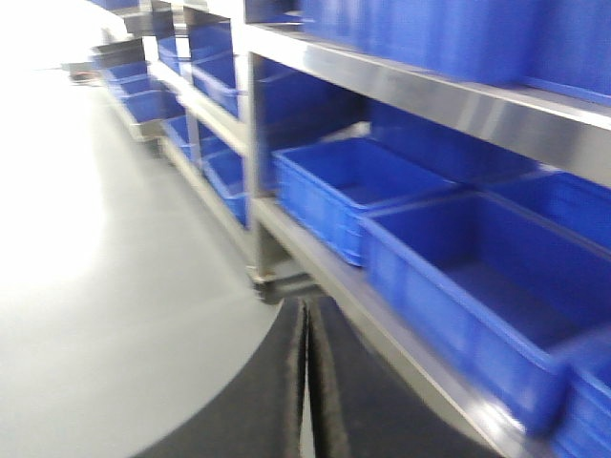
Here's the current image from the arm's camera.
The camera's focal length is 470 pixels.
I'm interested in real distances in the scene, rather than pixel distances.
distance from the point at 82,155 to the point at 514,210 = 258.8 centimeters
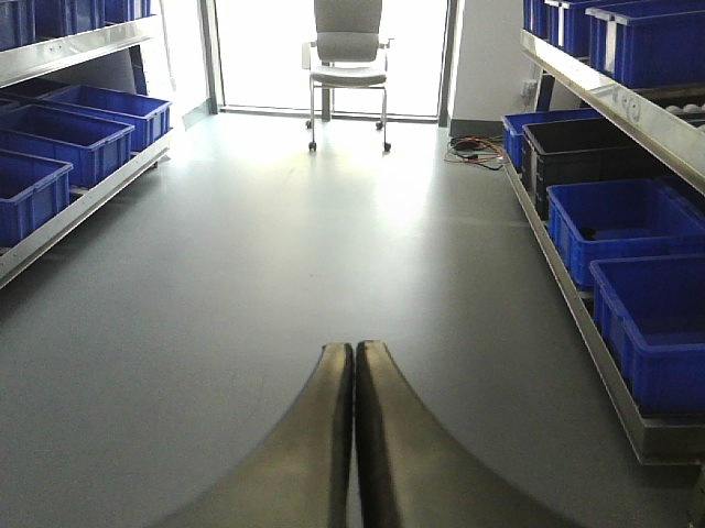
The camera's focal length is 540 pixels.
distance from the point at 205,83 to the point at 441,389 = 325.3 centimeters
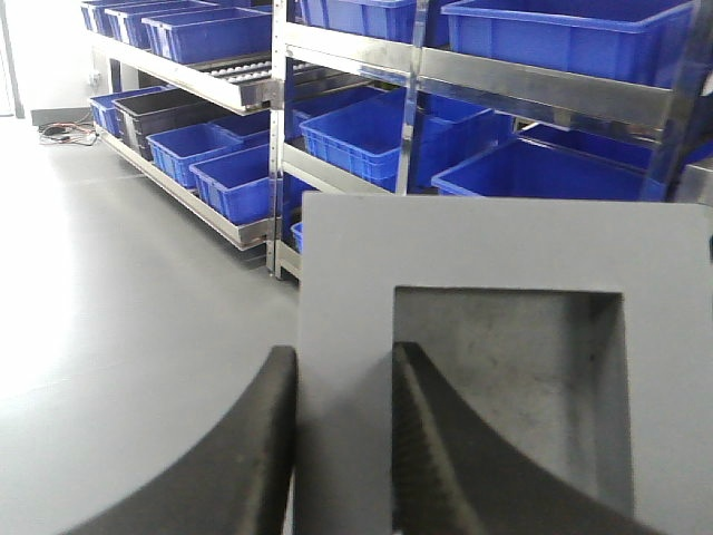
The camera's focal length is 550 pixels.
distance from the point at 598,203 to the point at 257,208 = 210.8 centimeters
